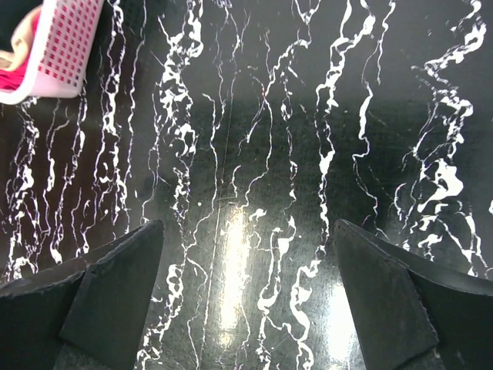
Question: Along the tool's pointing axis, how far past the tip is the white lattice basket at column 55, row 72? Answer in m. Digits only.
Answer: 0.297

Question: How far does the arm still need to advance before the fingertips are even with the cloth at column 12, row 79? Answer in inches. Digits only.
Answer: 11.6

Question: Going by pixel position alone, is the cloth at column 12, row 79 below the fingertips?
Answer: no

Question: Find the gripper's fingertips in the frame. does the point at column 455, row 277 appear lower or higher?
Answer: lower

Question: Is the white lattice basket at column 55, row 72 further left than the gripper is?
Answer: yes

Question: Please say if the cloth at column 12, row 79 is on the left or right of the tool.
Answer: left

